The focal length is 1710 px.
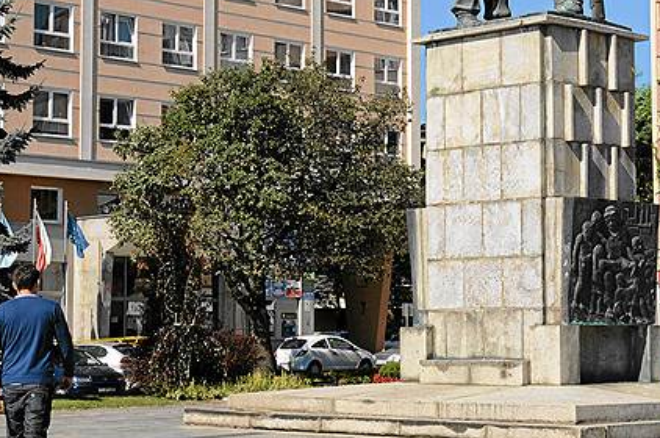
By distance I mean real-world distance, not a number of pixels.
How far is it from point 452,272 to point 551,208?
74.8 inches

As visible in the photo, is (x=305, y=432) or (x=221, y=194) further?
(x=221, y=194)

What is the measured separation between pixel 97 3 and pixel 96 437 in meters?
38.0

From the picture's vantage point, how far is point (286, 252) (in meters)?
46.6

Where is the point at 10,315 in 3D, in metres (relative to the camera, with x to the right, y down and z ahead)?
(-2.57, 0.77, 13.88)

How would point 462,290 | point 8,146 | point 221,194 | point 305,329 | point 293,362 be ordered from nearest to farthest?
point 462,290 < point 8,146 < point 221,194 < point 293,362 < point 305,329

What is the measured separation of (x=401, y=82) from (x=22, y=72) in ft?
116

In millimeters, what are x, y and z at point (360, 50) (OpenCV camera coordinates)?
(1232, -6802, 68977)

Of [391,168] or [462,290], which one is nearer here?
[462,290]

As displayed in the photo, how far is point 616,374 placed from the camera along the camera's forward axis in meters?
23.1

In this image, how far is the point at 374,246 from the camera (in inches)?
1930

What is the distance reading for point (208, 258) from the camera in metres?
41.1

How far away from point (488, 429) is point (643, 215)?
5000mm

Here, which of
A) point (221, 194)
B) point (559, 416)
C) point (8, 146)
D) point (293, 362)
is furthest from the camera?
point (293, 362)

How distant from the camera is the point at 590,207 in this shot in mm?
22901

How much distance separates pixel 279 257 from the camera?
4647 cm

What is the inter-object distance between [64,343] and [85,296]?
46153 millimetres

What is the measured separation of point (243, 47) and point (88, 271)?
11075 mm

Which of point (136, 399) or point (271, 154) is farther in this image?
point (271, 154)

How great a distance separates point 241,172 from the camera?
4539 cm

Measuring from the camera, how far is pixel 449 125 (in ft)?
79.3

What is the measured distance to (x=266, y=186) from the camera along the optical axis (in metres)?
45.4

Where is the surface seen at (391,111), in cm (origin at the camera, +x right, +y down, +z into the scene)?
(189, -327, 5212)
